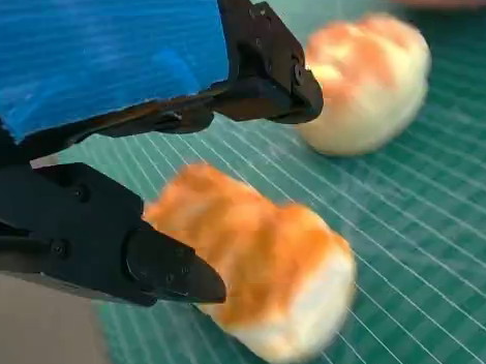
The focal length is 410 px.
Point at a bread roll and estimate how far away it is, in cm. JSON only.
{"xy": [369, 63], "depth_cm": 19.4}
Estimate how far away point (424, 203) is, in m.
0.18
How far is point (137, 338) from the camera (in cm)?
21.1
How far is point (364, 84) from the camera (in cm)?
19.4
